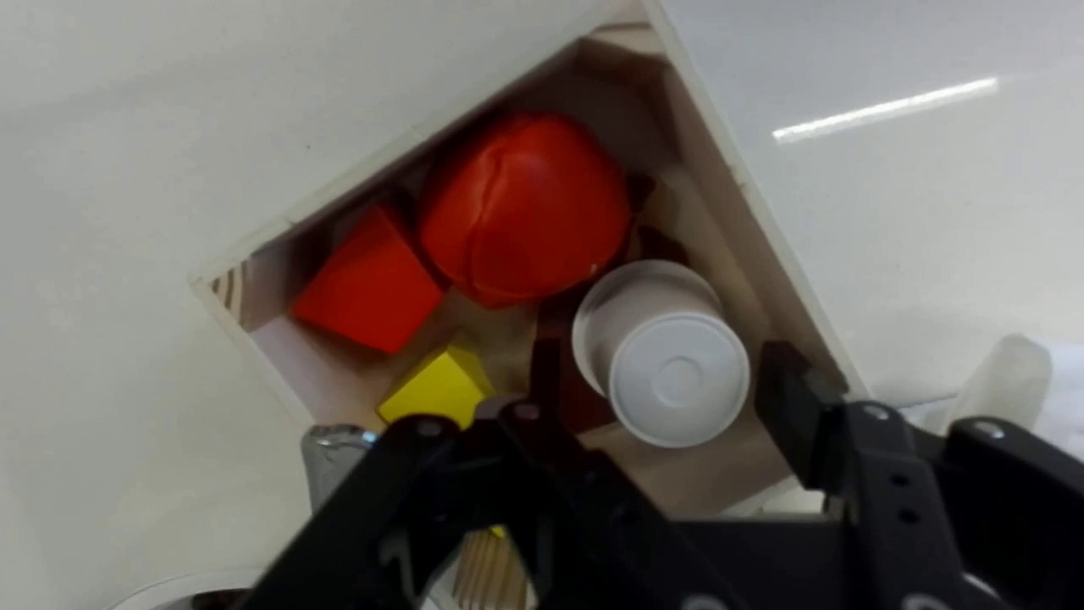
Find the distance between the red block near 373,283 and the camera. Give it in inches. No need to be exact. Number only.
7

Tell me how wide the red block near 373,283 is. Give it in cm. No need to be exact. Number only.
3

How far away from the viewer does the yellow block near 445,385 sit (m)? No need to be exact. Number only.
0.19

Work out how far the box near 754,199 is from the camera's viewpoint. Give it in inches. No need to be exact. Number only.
6

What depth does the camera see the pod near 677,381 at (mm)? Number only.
159

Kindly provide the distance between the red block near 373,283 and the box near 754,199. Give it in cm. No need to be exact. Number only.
10

